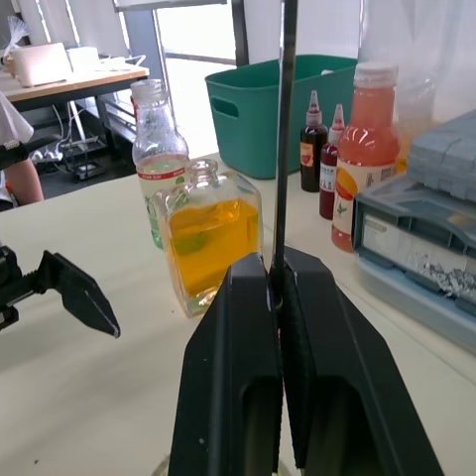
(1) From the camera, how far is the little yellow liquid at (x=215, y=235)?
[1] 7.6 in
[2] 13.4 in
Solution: [2] 13.4 in
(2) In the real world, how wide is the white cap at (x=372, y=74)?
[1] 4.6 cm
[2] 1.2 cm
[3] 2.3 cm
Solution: [3] 2.3 cm
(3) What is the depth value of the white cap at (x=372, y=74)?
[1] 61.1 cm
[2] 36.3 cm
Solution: [2] 36.3 cm
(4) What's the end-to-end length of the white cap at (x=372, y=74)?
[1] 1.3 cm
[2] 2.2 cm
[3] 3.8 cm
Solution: [3] 3.8 cm
